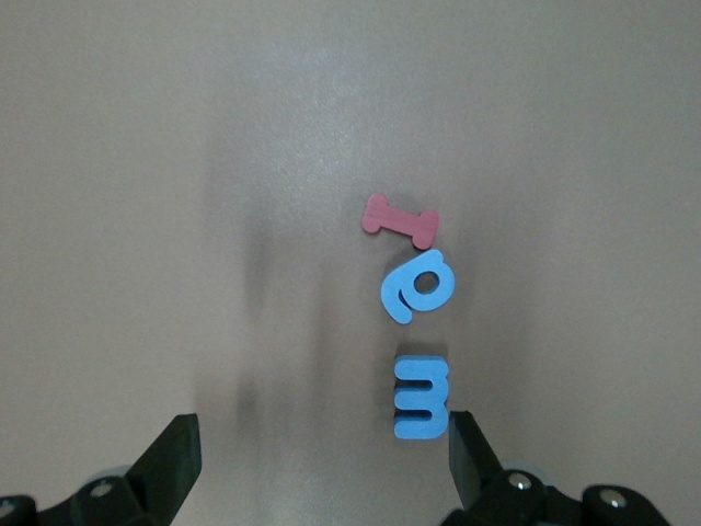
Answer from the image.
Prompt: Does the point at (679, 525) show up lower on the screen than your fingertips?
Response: yes

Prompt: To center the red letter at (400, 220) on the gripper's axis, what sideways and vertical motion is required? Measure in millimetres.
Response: right by 32 mm and up by 76 mm

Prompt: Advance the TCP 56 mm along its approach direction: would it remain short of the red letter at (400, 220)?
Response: no

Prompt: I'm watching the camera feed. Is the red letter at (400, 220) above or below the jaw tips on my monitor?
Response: above

